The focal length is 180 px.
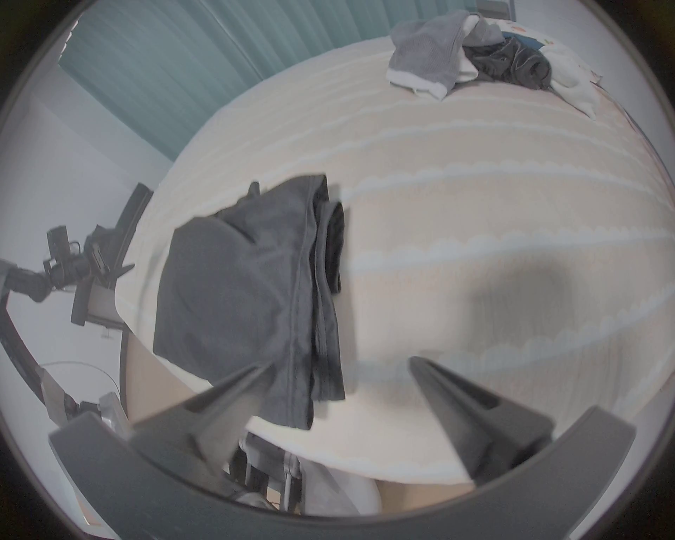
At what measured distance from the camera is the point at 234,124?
0.452 metres

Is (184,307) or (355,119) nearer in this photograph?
(184,307)

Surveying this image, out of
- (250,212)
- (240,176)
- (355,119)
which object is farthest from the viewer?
(240,176)

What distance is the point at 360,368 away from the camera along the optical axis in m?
0.113

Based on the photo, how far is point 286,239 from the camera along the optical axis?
0.150m

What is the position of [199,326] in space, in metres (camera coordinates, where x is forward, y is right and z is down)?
(0.166, -0.152, 0.062)

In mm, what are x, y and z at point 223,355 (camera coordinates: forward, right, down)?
(145, -107, 80)

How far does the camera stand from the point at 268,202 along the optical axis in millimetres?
172

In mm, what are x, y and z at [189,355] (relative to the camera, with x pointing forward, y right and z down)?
(160, -168, 96)

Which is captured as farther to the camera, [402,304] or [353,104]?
[353,104]

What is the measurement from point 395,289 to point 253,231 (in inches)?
5.73

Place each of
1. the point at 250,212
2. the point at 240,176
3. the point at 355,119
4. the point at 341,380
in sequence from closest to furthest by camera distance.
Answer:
the point at 341,380, the point at 250,212, the point at 355,119, the point at 240,176

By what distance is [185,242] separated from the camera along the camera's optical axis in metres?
0.227

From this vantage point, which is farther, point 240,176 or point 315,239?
point 240,176

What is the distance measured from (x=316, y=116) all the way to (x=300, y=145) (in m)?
0.085

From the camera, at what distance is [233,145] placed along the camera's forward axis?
353 millimetres

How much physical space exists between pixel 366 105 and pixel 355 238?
234 millimetres

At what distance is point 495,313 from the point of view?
0.306ft

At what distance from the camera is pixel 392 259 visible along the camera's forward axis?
5.17 inches

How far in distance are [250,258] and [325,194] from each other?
0.302 feet

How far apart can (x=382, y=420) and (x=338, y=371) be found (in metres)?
0.045

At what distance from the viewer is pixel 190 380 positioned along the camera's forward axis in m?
0.173

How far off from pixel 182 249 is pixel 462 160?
37.2cm
